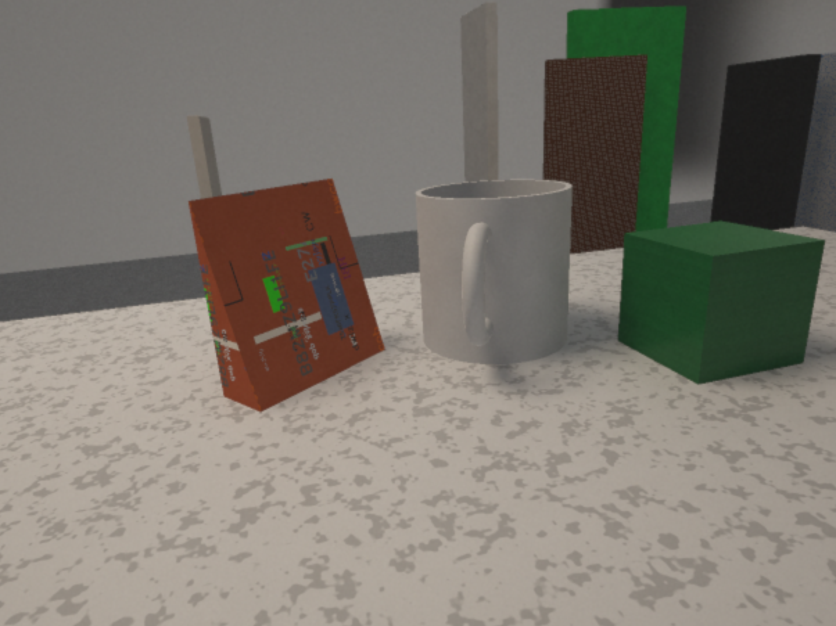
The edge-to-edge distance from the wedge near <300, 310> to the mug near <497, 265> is 0.9 in.
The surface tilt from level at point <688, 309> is 90°.
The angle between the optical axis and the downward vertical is 71°.
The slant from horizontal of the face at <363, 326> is 73°.
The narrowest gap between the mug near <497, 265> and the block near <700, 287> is 1.1 in.
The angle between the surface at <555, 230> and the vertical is 0°.
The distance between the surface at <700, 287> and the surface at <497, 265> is 3.6 in.
